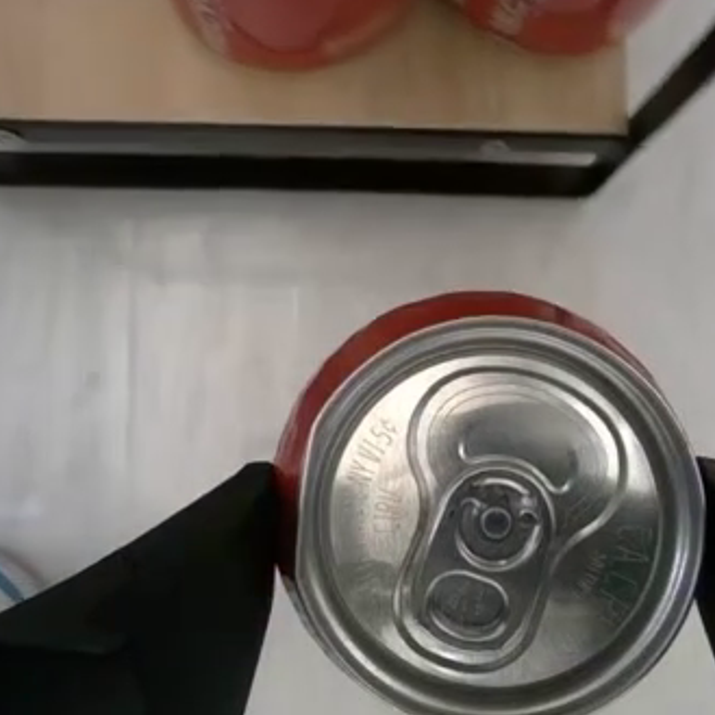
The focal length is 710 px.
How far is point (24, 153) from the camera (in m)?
0.21
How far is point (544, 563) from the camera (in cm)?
9.1
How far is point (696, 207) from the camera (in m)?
0.24
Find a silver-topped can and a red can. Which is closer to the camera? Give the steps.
Silver-topped can: at (492, 485), depth ≈ 9.0 cm
Red can: at (279, 18), depth ≈ 15.7 cm
Comparison: 9.0 < 15.7
Closer to the camera: silver-topped can
